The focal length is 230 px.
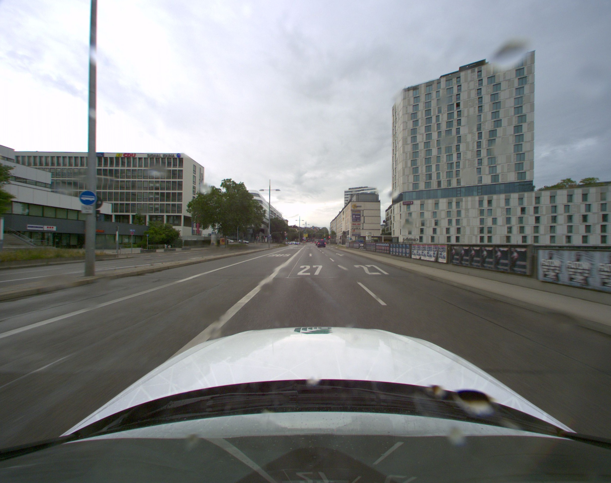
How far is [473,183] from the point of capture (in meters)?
75.6

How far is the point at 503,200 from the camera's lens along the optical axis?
71813 millimetres

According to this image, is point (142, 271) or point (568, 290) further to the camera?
point (142, 271)

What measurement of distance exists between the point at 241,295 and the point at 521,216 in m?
92.6

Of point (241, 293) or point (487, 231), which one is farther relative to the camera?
point (487, 231)

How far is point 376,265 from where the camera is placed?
1435 cm

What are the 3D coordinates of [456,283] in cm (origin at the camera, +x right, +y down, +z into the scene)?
(498, 144, 779)

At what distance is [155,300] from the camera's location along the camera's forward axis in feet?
19.7

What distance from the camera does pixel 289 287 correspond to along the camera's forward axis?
7563mm

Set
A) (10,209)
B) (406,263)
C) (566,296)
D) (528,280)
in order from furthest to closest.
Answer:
(10,209)
(406,263)
(528,280)
(566,296)

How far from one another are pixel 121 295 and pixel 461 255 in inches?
488

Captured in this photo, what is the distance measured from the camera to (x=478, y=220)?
7470cm

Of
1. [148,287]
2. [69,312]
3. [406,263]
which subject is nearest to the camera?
[69,312]

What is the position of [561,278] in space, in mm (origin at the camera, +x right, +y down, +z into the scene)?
(6394, 964, 5816)

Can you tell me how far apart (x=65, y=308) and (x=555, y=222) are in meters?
98.5

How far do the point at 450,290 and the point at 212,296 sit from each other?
715 cm

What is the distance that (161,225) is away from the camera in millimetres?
55213

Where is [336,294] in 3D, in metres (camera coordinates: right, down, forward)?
(0.75, 1.54, 6.55)

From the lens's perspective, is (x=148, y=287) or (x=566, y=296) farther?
(x=148, y=287)

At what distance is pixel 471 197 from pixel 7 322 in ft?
309

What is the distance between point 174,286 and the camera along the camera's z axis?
7.94 metres

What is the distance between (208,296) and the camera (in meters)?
6.38

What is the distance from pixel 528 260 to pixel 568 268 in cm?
101
